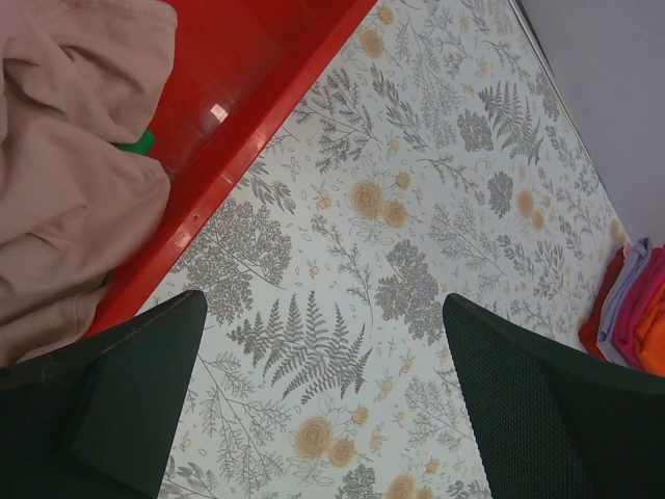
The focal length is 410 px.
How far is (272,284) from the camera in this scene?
1.178 feet

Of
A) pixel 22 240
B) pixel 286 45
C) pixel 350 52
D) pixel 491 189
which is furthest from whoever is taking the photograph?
pixel 491 189

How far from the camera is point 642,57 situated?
1.815 ft

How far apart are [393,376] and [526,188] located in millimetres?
336

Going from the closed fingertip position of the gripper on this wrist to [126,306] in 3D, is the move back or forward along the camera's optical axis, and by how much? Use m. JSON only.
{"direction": "forward", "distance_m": 0.074}

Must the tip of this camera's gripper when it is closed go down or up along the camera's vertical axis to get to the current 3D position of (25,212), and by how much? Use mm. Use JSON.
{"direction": "up", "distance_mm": 38}

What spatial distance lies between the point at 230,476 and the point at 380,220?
0.901 ft

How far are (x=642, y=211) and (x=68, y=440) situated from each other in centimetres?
93.4

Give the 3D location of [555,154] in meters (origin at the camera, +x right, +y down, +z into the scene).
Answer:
(0.352, -0.150, 0.614)

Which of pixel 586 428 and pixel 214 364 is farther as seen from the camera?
pixel 214 364

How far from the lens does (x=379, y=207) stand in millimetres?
424

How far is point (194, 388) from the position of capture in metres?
0.323

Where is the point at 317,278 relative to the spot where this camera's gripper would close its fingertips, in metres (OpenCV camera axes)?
(-0.005, 0.005, 0.235)

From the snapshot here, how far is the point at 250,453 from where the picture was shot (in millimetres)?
350

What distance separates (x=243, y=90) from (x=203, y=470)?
0.312 meters

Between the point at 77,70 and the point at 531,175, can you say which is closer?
the point at 77,70

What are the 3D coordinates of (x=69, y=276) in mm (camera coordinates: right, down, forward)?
(-134, 12, 212)

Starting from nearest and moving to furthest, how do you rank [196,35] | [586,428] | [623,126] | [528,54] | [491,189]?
[586,428], [196,35], [491,189], [528,54], [623,126]

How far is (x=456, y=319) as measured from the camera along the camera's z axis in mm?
134

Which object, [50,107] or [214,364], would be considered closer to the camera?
[50,107]

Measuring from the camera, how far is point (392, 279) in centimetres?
43.7

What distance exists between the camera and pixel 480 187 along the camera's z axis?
1.693ft

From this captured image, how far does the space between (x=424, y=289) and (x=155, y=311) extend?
381 mm

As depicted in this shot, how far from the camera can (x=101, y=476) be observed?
84mm

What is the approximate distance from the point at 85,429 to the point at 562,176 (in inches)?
27.82

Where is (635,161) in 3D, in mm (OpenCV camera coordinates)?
(524, -154, 677)

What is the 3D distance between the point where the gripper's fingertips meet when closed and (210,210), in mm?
128
